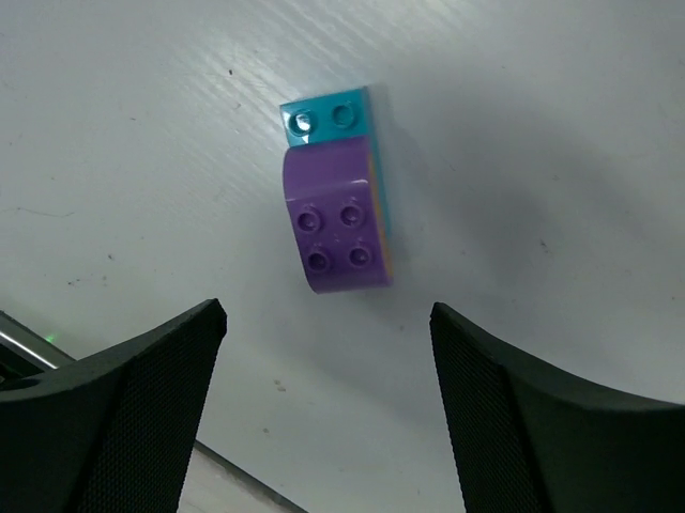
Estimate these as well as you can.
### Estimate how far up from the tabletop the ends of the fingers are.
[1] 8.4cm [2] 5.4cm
2

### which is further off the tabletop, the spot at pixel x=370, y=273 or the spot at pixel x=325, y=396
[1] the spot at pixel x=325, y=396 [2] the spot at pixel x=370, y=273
2

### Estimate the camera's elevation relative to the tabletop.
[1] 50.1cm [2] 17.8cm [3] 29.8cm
2

